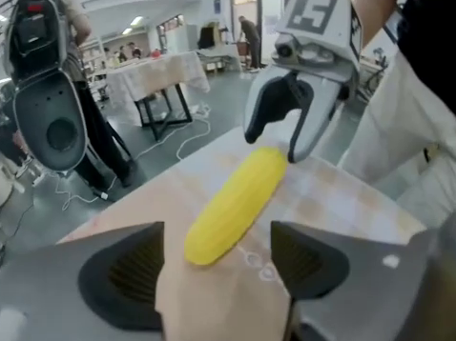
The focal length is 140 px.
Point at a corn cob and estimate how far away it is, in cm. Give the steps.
Position in the image: (238, 202)
Opposite edges: (216, 192), (254, 221)
Apparent size = sqrt((254 - 216)**2 + (221 - 192)**2) = 48 px
Physical size ~ 5.0 cm
Depth = focal length * physical size / apparent size = 140 * 5.0 / 48 = 14.6 cm
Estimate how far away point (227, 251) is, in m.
0.131
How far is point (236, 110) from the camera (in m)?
1.758
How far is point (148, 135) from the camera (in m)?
1.511
